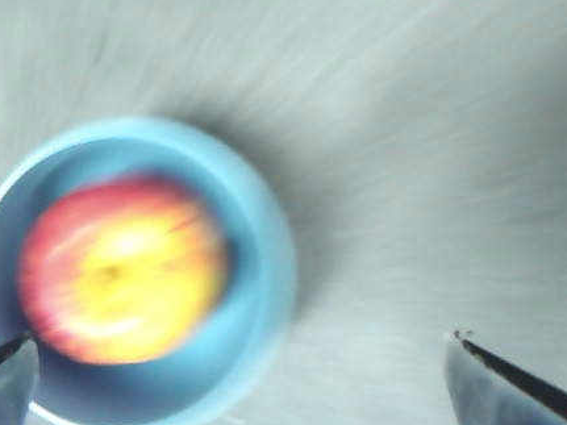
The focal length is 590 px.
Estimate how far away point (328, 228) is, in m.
0.28
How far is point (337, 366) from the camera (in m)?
0.29
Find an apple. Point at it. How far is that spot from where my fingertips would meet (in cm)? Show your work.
Where the fingertips would meet: pixel (247, 350), depth: about 13.4 cm
Apple: pixel (123, 263), depth: about 21.8 cm
Forward = object depth - fingertip depth = 21.8 - 13.4 = 8.4 cm
Right of the fingertips: about -4.6 cm
Down from the fingertips: about -1.6 cm
Straight-line distance = sqrt(forward^2 + right^2 + down^2) = sqrt(8.4^2 + (-4.6)^2 + (-1.6)^2) = 9.7 cm
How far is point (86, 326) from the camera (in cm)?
21.8
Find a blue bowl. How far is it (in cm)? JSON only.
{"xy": [169, 395], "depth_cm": 24.6}
